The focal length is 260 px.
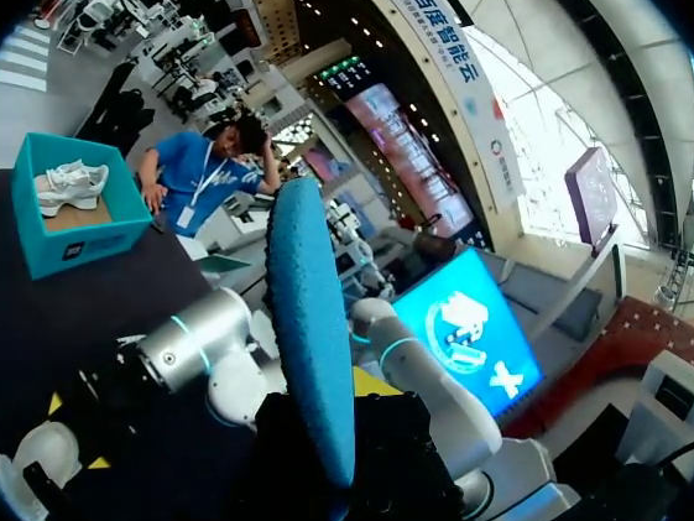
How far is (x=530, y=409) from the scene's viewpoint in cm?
166.9

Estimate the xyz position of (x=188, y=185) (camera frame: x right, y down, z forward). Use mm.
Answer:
(-809, -392, 1127)

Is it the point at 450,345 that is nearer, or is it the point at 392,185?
the point at 450,345

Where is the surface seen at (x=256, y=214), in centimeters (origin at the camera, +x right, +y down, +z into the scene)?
(-115.7, -59.1, 319.1)

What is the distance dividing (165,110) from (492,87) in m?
6.67

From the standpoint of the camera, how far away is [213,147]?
1.17m

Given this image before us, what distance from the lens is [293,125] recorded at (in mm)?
5354

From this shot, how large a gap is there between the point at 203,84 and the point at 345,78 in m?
3.28

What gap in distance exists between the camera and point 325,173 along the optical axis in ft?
18.21

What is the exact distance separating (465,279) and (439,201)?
14.893 feet

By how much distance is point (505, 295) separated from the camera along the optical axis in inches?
120.06

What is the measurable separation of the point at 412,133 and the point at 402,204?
1690 mm

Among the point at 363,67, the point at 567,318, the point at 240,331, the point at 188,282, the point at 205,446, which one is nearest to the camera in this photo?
the point at 240,331

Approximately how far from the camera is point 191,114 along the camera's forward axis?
4.22 m

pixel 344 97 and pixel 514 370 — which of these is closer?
pixel 514 370

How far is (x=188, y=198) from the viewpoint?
114.6 cm

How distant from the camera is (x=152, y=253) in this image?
2.218 feet

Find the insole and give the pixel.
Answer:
(311, 337)
